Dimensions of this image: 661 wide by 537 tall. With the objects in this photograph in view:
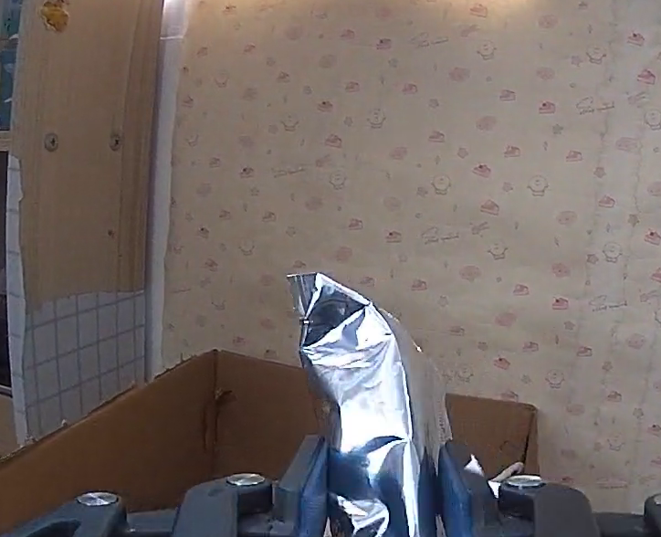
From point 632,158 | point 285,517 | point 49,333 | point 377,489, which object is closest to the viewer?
point 285,517

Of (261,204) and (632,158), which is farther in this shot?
(261,204)

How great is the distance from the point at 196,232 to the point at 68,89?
14.0 cm

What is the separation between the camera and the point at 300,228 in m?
0.450

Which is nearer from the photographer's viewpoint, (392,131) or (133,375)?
(392,131)

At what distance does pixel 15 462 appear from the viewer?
0.274 metres

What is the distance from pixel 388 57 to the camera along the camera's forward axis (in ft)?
1.372

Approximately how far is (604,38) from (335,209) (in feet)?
0.659

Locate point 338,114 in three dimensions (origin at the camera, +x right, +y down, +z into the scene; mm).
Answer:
(4, -100, 434)

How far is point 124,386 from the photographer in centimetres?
48.7

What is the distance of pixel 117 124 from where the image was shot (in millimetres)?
445

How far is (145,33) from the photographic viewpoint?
17.82 inches

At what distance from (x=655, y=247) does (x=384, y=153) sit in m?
0.178

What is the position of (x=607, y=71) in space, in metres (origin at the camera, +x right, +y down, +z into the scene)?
(0.162, -0.118, 0.368)

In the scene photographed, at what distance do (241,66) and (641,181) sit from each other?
271 millimetres

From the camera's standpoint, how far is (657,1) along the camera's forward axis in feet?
1.132

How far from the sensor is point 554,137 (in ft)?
1.278

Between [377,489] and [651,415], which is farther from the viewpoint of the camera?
[651,415]

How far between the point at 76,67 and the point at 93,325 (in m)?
0.173

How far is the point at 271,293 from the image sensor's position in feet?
1.523

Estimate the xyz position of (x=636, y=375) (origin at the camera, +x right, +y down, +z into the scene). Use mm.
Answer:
(189, 66, 388)

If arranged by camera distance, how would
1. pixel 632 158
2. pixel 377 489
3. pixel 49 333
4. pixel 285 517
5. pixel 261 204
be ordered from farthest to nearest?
pixel 261 204 → pixel 49 333 → pixel 632 158 → pixel 377 489 → pixel 285 517

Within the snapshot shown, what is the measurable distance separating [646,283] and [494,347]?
0.342ft
